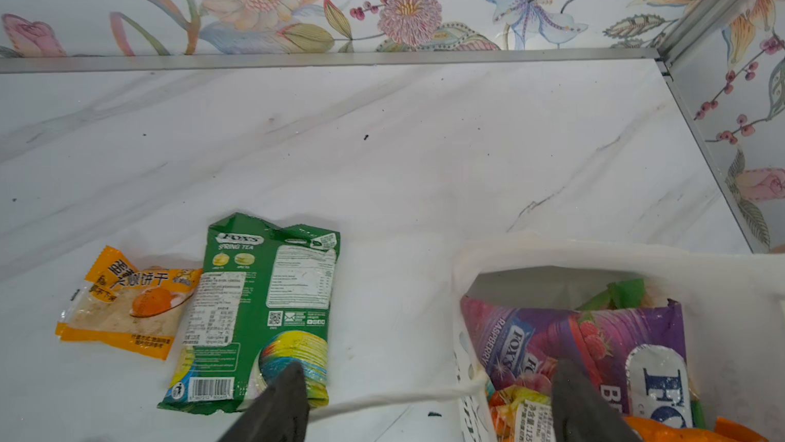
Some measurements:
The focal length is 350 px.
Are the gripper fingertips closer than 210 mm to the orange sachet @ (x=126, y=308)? no
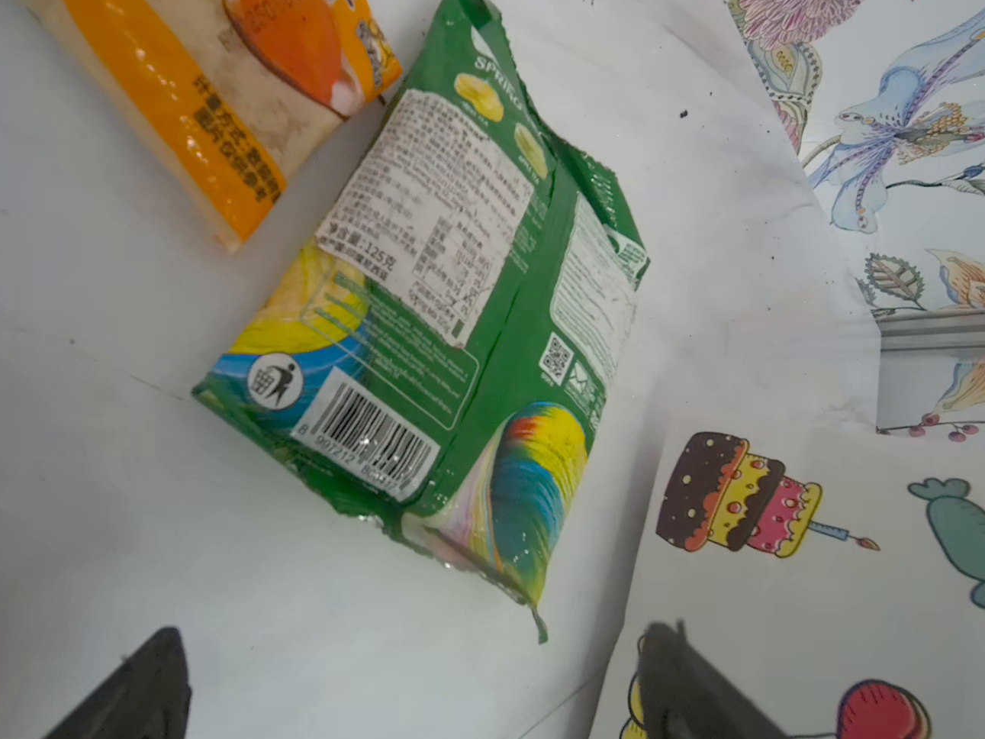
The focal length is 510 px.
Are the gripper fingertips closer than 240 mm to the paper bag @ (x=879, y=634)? yes
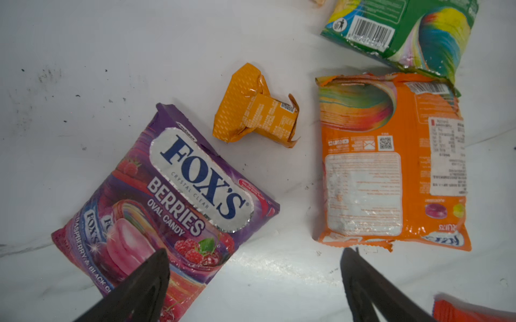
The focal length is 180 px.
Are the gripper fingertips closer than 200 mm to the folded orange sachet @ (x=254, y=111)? yes
